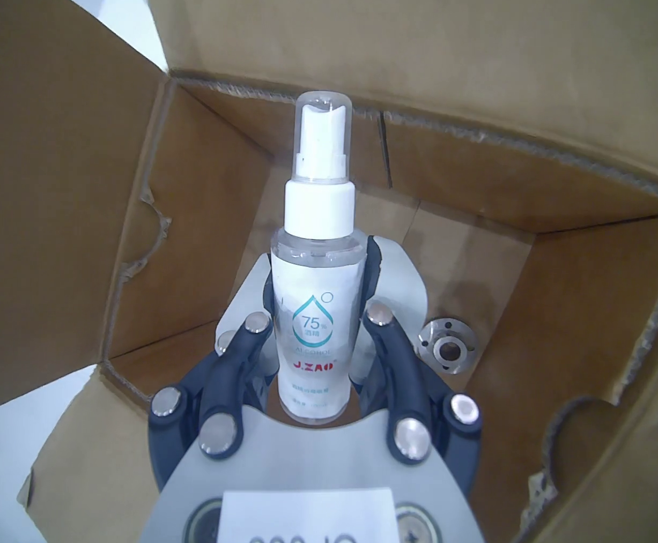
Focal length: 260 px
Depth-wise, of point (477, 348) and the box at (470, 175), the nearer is the box at (470, 175).
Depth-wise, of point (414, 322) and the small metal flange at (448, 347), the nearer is point (414, 322).
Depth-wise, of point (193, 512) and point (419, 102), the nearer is point (193, 512).
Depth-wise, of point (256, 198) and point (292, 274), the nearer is point (292, 274).
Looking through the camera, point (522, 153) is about 5 inches away.
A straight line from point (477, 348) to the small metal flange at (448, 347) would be 1 inch long.
